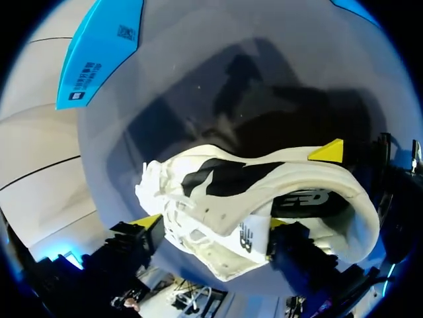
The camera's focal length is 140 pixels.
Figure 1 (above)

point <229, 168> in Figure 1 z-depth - 12.4 centimetres
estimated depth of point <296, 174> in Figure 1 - 8.5 centimetres
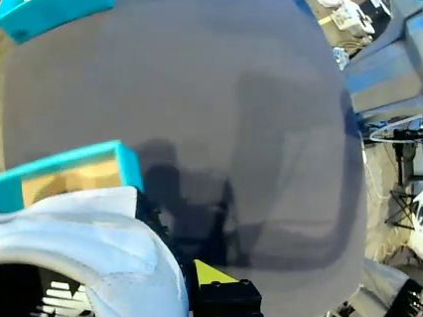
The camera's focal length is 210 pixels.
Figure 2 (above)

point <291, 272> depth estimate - 45.8 centimetres
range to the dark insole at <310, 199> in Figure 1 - 11.5 centimetres
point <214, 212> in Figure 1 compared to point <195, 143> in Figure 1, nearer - point <214, 212> in Figure 1
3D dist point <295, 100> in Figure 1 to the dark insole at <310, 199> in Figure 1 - 11.1 centimetres
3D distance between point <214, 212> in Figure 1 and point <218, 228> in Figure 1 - 1.4 centimetres
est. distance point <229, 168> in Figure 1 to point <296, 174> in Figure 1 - 5.8 centimetres
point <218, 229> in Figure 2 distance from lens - 42.2 centimetres
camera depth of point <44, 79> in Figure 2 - 35.7 centimetres
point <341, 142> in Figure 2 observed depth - 51.8 centimetres
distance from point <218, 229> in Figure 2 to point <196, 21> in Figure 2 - 49.7 centimetres
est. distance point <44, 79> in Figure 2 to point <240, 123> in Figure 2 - 47.5 centimetres
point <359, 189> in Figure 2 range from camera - 52.8 centimetres
